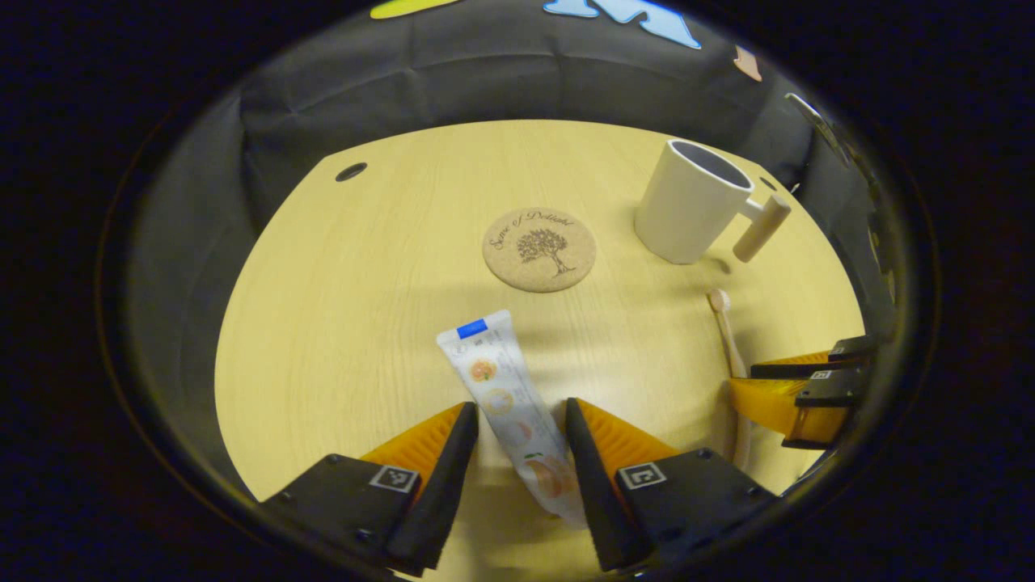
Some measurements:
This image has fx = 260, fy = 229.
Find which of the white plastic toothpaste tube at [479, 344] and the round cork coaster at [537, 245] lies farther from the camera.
Farther: the round cork coaster
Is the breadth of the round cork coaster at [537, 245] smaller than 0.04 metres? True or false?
false
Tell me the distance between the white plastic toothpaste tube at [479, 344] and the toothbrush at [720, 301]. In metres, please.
About 0.210 metres.
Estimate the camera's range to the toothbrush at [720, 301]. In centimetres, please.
Its depth is about 18.1 centimetres.
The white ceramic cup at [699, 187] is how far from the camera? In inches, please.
About 5.2 inches from the camera.
